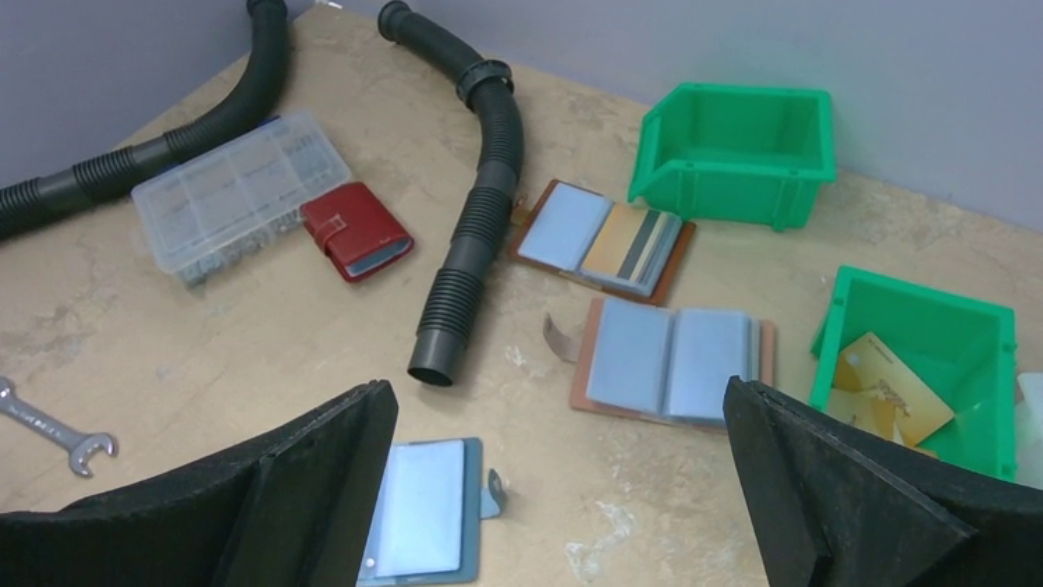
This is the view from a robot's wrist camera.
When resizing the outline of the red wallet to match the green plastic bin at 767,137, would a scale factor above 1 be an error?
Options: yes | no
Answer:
no
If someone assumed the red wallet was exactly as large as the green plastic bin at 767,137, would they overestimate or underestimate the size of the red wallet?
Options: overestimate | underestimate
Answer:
overestimate
